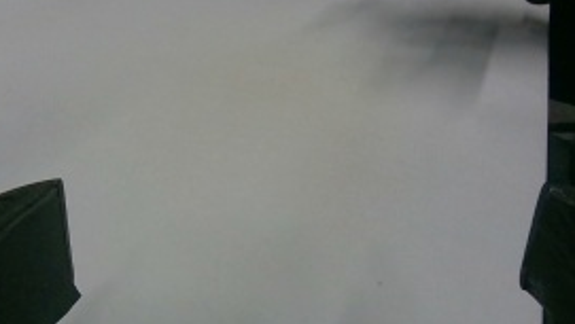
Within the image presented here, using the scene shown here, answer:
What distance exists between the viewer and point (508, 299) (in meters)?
0.191

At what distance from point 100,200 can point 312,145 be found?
11.4 centimetres

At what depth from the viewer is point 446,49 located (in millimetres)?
363

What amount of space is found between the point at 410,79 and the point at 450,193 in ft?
0.367

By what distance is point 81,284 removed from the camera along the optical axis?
172mm

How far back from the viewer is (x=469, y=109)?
11.85 inches

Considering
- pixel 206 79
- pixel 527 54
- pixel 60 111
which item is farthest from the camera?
pixel 527 54

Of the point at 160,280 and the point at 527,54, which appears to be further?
the point at 527,54

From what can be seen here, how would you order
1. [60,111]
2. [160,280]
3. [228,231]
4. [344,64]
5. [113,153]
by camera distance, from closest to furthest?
[160,280] < [228,231] < [113,153] < [60,111] < [344,64]

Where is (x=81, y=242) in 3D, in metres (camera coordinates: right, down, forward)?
(-0.087, 0.034, 0.187)

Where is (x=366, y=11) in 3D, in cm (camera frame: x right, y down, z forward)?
(6.7, -13.0, 40.8)

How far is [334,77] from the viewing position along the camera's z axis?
0.316 metres

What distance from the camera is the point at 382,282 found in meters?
0.190

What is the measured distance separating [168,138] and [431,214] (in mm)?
140

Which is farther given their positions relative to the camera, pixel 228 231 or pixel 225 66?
pixel 225 66

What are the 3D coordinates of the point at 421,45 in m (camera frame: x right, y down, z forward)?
(0.102, -0.089, 0.366)

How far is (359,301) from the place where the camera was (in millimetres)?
182

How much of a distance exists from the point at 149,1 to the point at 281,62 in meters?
0.142

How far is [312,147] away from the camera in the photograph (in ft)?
0.834

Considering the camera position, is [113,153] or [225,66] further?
[225,66]

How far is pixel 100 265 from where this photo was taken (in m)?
0.179

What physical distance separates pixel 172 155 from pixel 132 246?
0.203 feet
